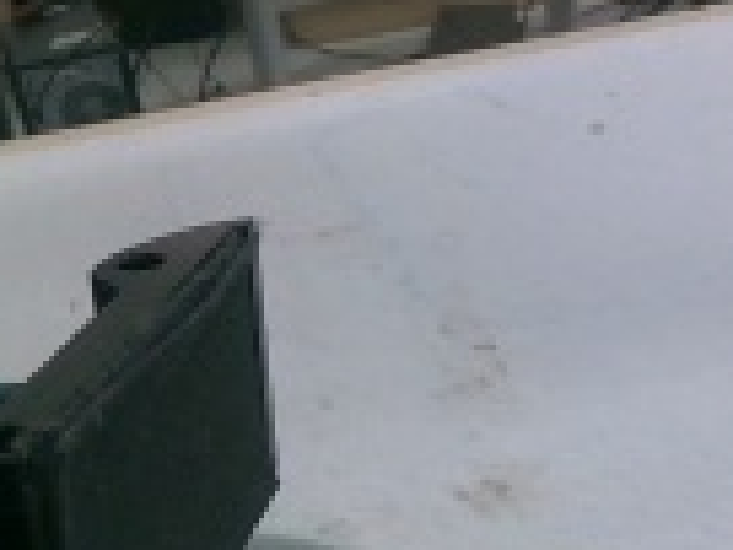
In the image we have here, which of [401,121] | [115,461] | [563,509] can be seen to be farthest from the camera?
[401,121]

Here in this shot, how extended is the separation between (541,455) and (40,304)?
0.538 feet

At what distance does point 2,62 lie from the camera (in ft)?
5.472

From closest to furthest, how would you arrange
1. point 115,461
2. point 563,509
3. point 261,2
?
point 115,461, point 563,509, point 261,2

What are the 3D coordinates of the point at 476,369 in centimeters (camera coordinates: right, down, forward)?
(2.7, 2.3, 28.2)

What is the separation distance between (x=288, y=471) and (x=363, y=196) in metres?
0.139

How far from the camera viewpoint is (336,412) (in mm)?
277

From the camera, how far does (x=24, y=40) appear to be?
1.800 meters

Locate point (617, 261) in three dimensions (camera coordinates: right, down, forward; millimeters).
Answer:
(70, -4, 319)

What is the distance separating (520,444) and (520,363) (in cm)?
3.2

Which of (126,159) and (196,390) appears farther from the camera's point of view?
(126,159)

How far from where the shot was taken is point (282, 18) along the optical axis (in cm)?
267.6

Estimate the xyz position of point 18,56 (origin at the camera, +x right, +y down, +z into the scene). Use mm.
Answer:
(-472, -306, 1729)

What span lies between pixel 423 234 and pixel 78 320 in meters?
0.098

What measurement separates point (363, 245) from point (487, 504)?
0.128 metres

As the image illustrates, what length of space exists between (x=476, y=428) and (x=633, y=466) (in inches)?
1.49

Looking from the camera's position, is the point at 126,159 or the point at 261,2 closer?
the point at 126,159

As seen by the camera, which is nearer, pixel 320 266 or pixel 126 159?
pixel 320 266

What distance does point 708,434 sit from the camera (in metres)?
0.245

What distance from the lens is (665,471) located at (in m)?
0.236

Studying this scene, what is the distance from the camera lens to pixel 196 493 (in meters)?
0.086

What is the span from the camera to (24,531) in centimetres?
6.8

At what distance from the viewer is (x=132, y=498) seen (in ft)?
0.252
